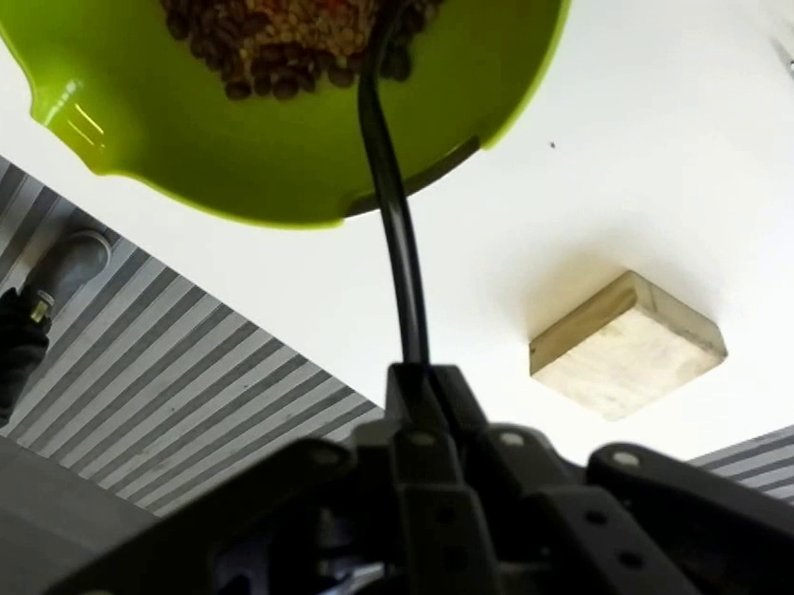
left or right: which way does the green bowl near (x=255, y=159) go to reach the wooden block near (x=633, y=343)?
=> right
The wooden block near (x=633, y=343) is the goal: which vertical direction on screen gets the green bowl near (x=255, y=159) there?
=> down
Would you say the wooden block near (x=633, y=343) is wider than 50 mm? Write 1 for yes and 0 for no.
=> 1
